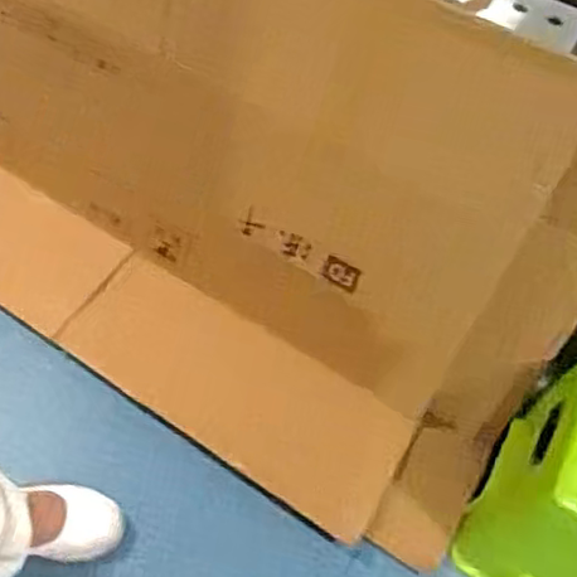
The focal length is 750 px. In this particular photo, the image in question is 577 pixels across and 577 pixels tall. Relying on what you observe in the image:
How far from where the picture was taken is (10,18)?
1148 mm

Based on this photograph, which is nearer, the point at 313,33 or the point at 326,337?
the point at 313,33

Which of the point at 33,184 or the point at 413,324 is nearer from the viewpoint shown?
the point at 413,324

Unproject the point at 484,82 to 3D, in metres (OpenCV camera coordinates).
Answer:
(0.230, -0.243, 0.876)

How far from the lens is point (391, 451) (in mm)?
1171

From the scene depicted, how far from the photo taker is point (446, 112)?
926 millimetres

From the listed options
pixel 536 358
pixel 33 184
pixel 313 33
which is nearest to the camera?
pixel 313 33

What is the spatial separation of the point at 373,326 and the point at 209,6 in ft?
1.757

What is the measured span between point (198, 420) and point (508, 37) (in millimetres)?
704

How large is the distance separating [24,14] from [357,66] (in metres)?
0.568

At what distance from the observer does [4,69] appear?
48.79 inches

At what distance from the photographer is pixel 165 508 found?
116.2cm

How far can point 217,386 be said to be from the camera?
1.211 meters

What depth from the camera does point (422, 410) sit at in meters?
1.198

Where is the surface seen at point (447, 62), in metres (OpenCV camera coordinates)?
(0.191, -0.270, 0.881)

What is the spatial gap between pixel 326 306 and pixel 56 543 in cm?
50.7

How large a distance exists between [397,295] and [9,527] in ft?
2.014

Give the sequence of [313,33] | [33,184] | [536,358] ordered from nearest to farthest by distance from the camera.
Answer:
[313,33] < [536,358] < [33,184]

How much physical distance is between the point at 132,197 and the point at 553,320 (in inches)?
26.94

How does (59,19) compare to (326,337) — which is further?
(326,337)

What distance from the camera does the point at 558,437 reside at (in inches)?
39.14

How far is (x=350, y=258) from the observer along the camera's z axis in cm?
112.5

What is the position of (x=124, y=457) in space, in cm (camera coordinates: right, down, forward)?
(-25.5, 25.6, 119.2)
